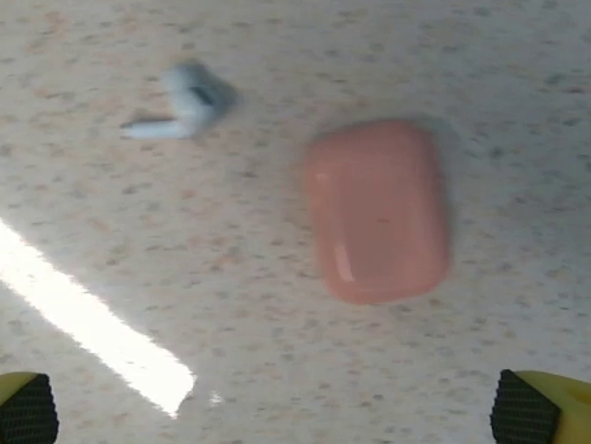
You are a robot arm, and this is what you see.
3D dist the point at (421, 348) to the pink case at (375, 211): 6.4 cm.
the point at (254, 345) compared to the pink case at (375, 211), nearer: The pink case at (375, 211).
est. distance the point at (472, 272) to the point at (425, 329): 2.7 cm.
the point at (22, 238) depth (from camera): 18.6 cm.
the point at (421, 348)/the point at (146, 12) closer to camera: The point at (146, 12).
the point at (425, 329) z-depth: 20.1 cm.
the point at (472, 272) observed depth: 19.8 cm.
